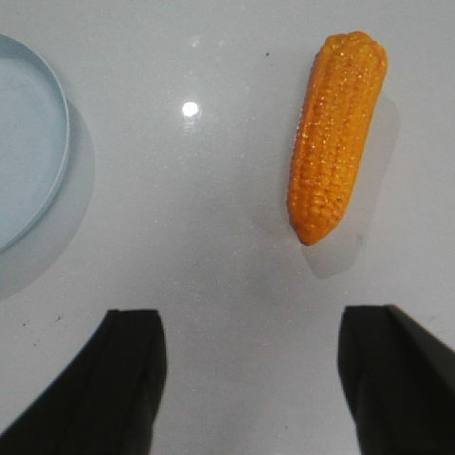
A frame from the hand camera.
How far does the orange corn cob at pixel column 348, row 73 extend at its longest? Around 13.5 centimeters.
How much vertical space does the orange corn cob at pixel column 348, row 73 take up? Around 4.3 centimeters.
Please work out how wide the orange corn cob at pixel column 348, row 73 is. Around 4.0 centimeters.
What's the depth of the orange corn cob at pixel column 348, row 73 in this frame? Around 28.2 centimeters.
